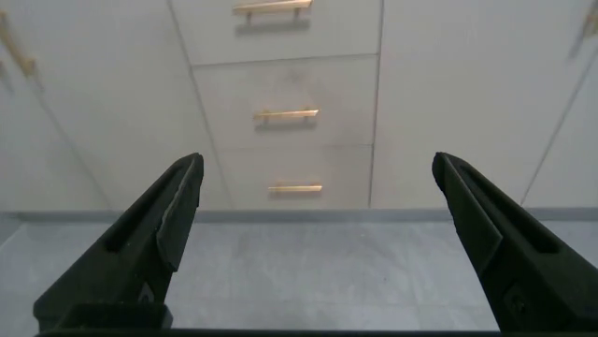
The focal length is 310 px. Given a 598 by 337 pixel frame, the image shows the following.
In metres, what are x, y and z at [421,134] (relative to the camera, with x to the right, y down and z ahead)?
(0.295, -0.083, 0.733)

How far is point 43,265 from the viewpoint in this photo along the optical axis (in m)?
0.964

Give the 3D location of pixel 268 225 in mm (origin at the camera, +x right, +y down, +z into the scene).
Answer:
(-100, 184, 1002)

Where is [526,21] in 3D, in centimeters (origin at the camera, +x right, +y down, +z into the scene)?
(43.3, -28.2, 57.5)

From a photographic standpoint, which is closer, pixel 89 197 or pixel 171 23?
pixel 171 23

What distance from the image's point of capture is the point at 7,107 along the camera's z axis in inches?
29.59

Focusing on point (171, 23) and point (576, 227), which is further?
point (576, 227)

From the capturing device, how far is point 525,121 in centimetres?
70.9

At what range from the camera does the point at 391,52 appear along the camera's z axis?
24.41 inches

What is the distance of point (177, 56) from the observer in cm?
64.1

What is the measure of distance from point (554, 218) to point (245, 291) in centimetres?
95.8

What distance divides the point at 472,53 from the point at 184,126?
26.07 inches

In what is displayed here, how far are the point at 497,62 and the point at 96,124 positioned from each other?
3.085 ft

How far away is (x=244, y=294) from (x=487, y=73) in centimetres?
78.7

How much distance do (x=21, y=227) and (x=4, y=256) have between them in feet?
0.397

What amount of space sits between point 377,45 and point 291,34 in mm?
174

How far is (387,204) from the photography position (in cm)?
87.4

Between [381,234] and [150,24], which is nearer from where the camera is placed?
[150,24]

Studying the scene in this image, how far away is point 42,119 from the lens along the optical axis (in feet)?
2.523

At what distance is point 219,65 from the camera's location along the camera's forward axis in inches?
25.59

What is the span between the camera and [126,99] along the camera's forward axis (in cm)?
71.3
